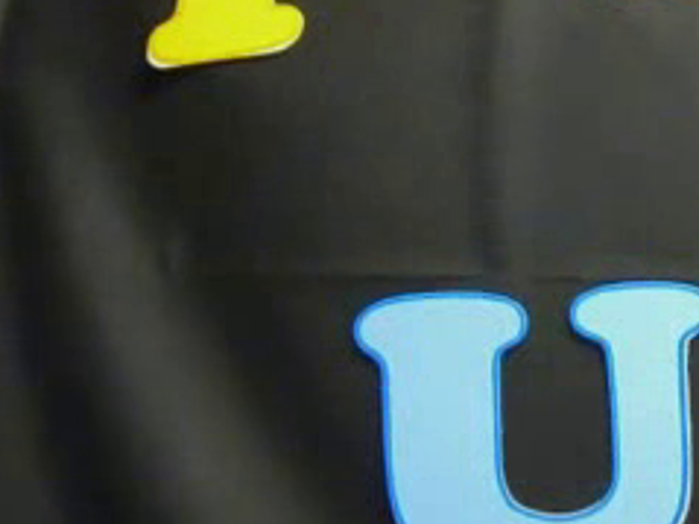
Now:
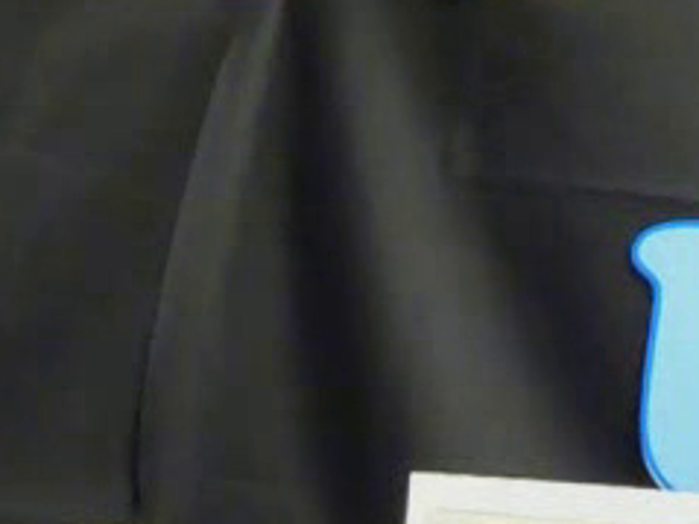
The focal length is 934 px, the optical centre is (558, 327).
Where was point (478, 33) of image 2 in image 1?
[180, 127]
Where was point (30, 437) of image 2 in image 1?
out of view
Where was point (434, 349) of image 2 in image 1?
[181, 448]
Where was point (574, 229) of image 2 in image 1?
[296, 317]
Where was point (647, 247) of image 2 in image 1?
[369, 327]
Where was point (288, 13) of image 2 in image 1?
out of view
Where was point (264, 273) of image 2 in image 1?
[9, 390]
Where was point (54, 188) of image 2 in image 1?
out of view
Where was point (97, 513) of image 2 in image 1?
out of view
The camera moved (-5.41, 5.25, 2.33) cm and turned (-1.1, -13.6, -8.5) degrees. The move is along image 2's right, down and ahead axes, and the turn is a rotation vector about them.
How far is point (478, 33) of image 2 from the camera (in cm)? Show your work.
In image 1: (180, 127)
Lens distortion: too large to triangulate
Depth by eye ≈ 96.3 cm
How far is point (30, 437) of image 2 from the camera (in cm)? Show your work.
In image 1: out of view, so can't triangulate
Depth by eye ≈ 81.4 cm
